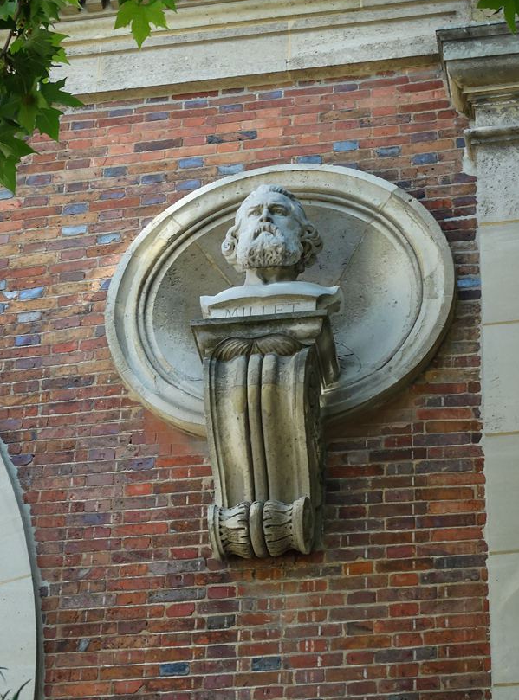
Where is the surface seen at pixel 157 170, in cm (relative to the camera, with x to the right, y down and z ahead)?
(-54, -95, 1560)

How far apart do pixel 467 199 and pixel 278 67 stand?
1.68 meters

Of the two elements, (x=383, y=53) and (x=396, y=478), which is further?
(x=383, y=53)

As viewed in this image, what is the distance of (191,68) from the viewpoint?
53.0 ft

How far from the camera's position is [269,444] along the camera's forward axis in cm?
1301

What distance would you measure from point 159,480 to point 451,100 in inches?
114

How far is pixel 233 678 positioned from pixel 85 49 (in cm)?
503

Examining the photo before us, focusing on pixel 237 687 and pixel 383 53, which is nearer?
pixel 237 687

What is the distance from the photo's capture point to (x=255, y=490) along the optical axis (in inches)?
512

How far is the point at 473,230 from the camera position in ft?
47.7

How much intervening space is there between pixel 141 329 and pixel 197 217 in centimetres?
78

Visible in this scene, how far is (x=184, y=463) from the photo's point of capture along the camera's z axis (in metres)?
13.8

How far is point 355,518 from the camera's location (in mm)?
13209

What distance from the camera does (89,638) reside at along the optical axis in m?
13.1

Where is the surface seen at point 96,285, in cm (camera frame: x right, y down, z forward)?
(-83, -33, 1499)

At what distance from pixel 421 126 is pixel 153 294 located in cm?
170

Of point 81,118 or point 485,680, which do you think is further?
point 81,118

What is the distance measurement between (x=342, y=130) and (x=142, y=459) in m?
2.50

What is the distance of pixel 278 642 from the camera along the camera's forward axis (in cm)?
1275

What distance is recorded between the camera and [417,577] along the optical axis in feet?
42.1

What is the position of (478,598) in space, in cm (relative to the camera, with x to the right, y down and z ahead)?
(94, 106, 1261)
